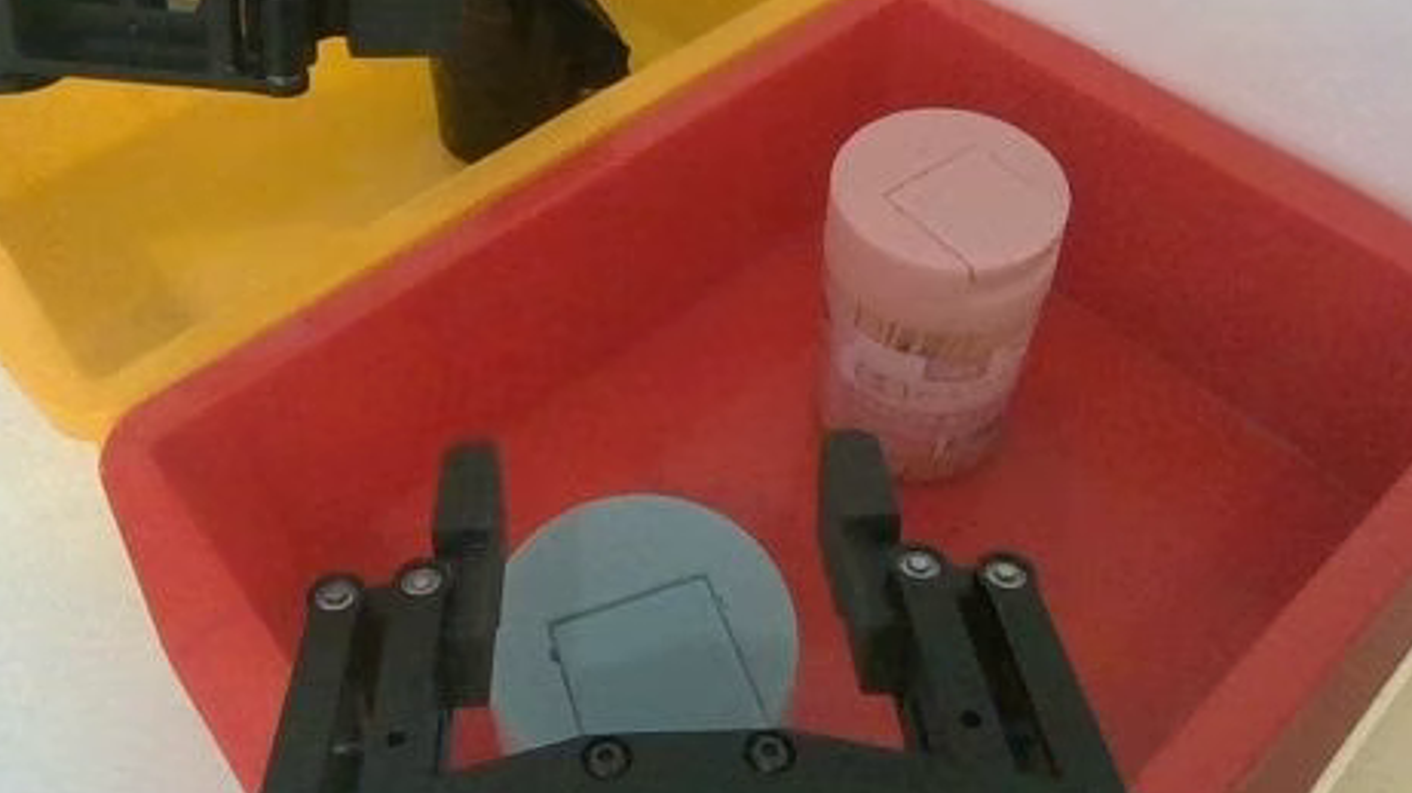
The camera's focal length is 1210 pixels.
how long is the thing, the pale jar at <944, 292>
Report lengths in cm. A rough figure will do.
9

I'm wondering whether the pale jar at <944, 292> is less wide than 2.4 cm. (yes/no)
No.

If I'm looking through this camera, how far away is the pale jar at <944, 292>? Report lengths in cm. A rough figure will do.
24

